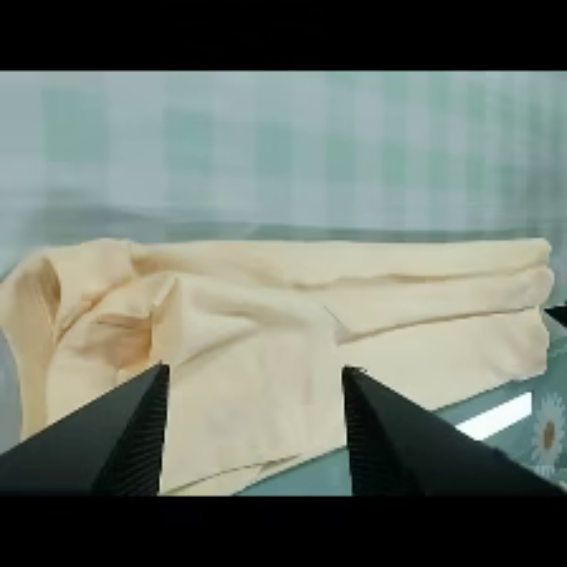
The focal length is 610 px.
[request] Estimate the distance between the camera and point 510,229. Report lengths in millimetres.
[reply] 705 millimeters.
[request] Tell me how far into the scene point 449,251 sits, measured from the camera. Report lengths in millimetres.
[reply] 600 millimeters.
[request] Point 251,226 is how far from the camera (millimetres)?
[reply] 431 millimeters.
[request] Camera distance of point 365,229 (millimetres)?
[reply] 521 millimeters.
[request] Please verify whether the lens is less than 1100 millimeters from point 436,216. Answer yes or no.
[reply] Yes.
